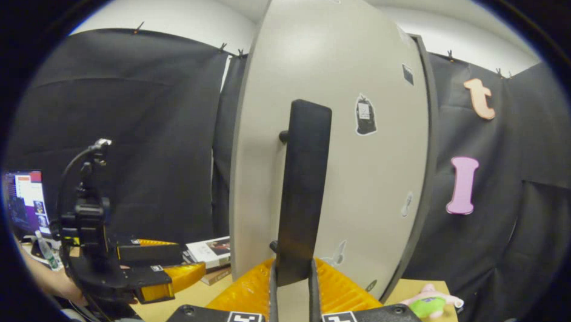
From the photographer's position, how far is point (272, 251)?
0.136m

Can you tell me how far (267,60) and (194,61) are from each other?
0.849m

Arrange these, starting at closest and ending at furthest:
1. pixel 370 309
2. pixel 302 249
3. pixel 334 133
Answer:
pixel 370 309
pixel 302 249
pixel 334 133

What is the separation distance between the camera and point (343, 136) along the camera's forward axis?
0.162m

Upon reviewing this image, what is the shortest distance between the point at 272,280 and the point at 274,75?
0.159m

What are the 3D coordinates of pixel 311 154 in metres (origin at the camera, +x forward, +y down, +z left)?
(0.115, -0.005, -0.016)

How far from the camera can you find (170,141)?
0.734 meters

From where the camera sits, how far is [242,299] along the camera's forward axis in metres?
0.075

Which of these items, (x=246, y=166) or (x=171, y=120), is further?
(x=171, y=120)

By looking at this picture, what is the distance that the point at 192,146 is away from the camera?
0.821 metres

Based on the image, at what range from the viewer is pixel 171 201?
765 mm

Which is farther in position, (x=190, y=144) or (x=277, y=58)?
(x=190, y=144)

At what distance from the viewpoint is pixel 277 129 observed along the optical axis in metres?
0.135

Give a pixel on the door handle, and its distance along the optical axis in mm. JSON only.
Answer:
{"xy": [302, 186], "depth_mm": 113}

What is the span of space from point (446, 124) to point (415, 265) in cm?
76.7

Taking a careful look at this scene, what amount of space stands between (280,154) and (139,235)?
0.908 metres

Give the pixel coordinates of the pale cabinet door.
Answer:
(363, 204)

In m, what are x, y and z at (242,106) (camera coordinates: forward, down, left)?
(0.122, -0.041, 0.028)

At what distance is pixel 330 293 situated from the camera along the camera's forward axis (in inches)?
3.06
